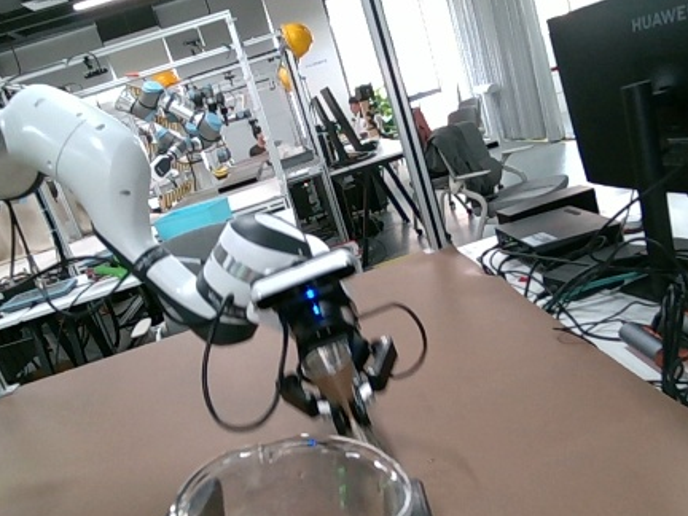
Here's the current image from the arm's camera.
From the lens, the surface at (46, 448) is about 1081 millimeters away.
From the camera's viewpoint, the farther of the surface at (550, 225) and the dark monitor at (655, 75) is the surface at (550, 225).
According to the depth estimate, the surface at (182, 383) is 1193 millimeters from the camera.
